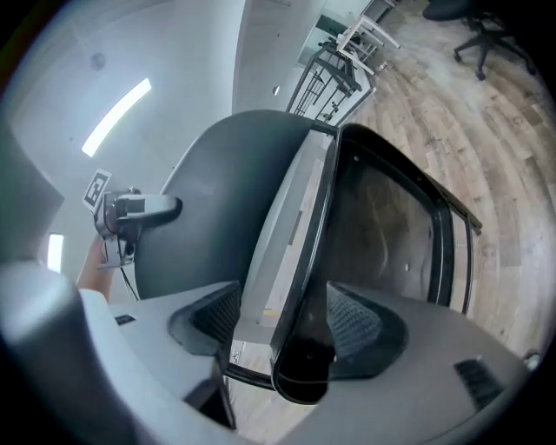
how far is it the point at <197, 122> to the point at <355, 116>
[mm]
3973 mm.
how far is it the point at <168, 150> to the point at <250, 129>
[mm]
4479 mm.
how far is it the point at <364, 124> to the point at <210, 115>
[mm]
3530 mm.
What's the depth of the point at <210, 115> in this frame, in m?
2.654 m.
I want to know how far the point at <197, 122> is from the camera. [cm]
289.7 cm.
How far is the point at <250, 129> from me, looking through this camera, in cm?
19.7 cm.
